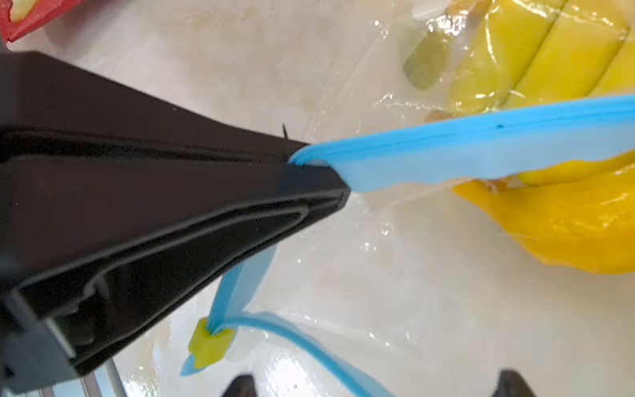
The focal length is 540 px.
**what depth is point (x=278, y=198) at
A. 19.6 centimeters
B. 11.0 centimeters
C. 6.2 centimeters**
B

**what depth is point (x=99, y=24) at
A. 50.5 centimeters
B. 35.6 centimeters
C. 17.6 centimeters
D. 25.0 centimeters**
A

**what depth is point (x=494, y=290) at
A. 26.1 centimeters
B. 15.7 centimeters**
A

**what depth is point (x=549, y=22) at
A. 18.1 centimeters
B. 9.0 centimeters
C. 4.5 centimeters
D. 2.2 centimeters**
A

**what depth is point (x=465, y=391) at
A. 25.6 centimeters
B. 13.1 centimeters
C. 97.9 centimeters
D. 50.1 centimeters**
A

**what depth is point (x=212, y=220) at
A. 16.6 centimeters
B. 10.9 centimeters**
B

